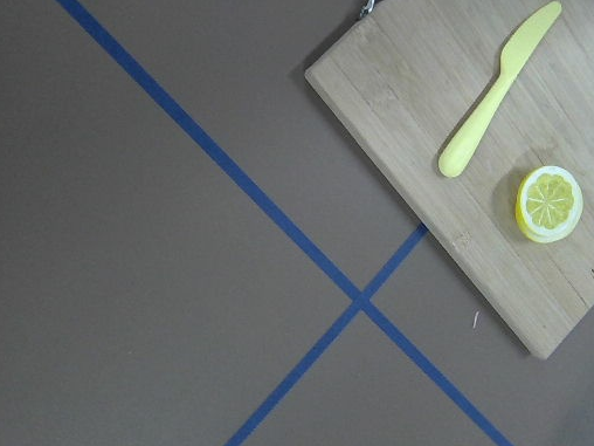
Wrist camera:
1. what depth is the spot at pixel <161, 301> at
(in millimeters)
approx. 398 millimeters
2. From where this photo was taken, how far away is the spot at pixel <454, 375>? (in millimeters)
approx. 484 millimeters
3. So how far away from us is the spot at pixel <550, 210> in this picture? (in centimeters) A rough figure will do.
approx. 45 centimeters
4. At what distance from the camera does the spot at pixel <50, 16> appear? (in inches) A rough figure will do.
approx. 14 inches
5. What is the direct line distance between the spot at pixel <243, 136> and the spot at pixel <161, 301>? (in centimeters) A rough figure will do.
approx. 14 centimeters
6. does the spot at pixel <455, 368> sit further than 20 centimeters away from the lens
yes
